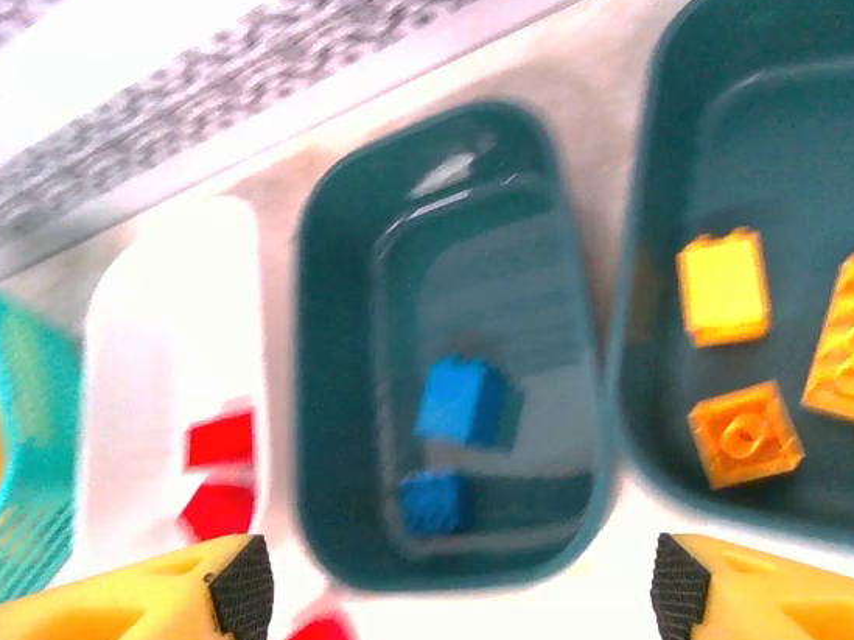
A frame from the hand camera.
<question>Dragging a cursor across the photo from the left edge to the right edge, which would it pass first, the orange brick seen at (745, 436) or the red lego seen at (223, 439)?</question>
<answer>the red lego</answer>
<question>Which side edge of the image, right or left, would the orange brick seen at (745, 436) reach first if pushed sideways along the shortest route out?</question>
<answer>right</answer>
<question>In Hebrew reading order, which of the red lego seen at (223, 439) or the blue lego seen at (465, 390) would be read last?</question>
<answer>the red lego</answer>
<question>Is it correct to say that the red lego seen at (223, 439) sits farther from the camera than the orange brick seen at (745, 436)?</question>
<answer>yes</answer>
